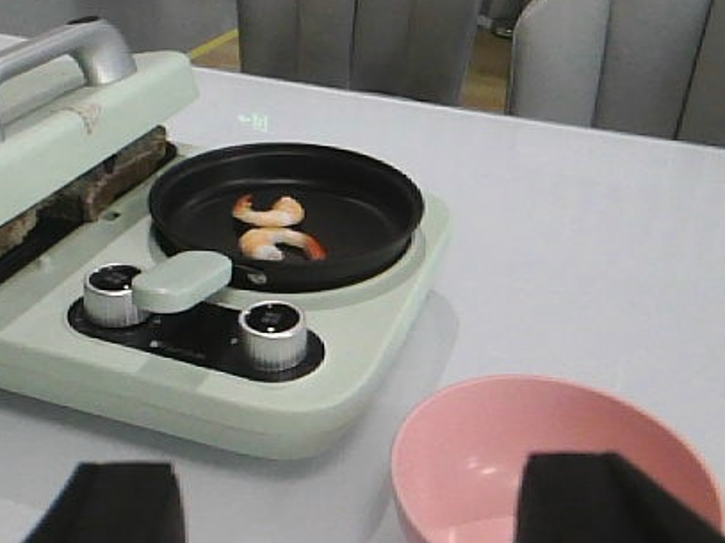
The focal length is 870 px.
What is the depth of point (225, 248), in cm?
50.6
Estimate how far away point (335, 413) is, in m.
0.393
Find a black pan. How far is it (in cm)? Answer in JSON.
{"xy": [360, 203], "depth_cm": 56.5}
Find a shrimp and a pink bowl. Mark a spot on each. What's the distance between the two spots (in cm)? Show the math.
Shrimp: pixel (257, 241), depth ≈ 50.1 cm
Pink bowl: pixel (464, 445), depth ≈ 40.6 cm
Difference in the image plane ≈ 14.4 cm
Depth difference = 50.1 - 40.6 = 9.5 cm
Distance = sqrt(difference in the image plane^2 + depth difference^2) = sqrt(14.4^2 + 9.5^2) = 17.3 cm
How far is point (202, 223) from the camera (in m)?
0.533
